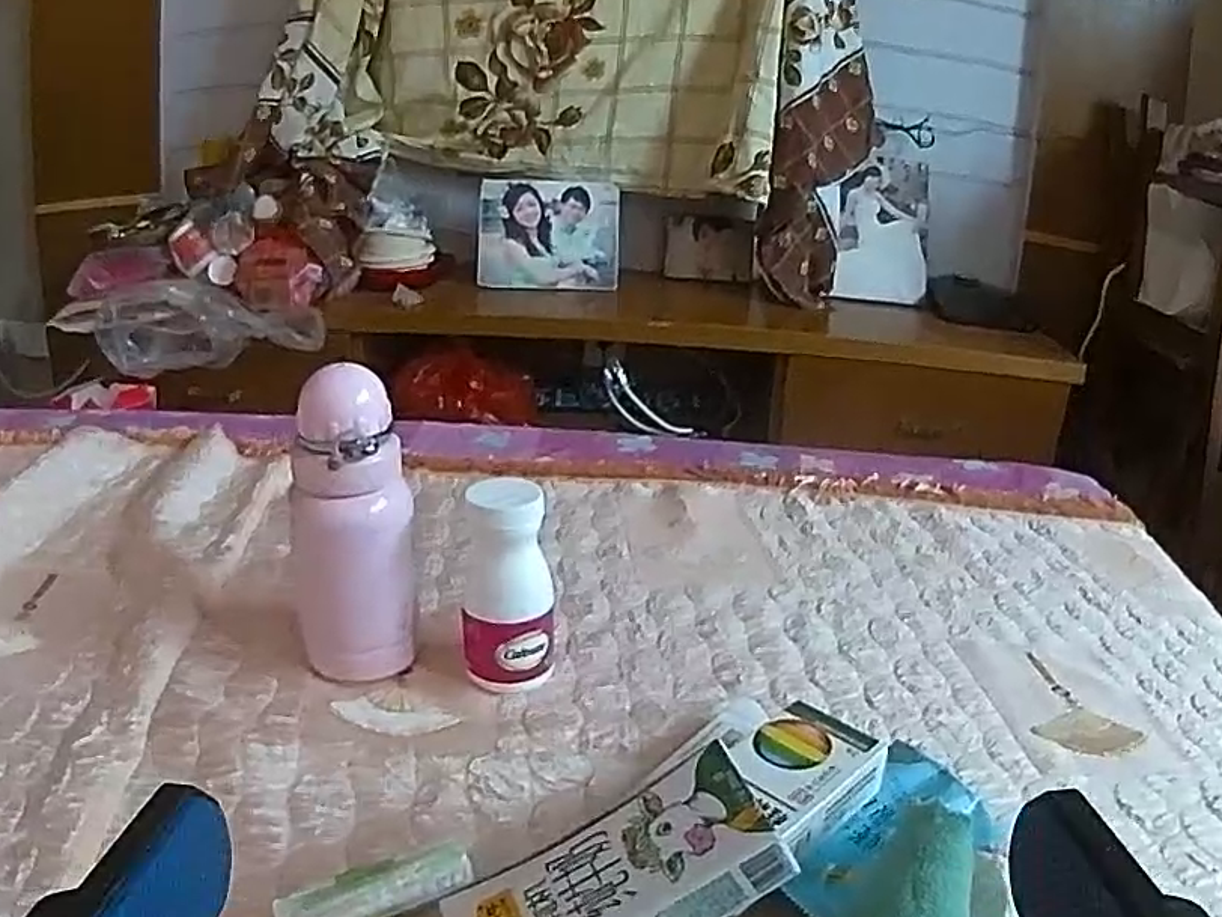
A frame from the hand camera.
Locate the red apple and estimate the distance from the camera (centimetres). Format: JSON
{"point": null, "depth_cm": null}
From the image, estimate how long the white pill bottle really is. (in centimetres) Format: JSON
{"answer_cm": 11.1}
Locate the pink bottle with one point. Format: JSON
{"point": [352, 527]}
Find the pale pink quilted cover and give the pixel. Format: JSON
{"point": [63, 708]}
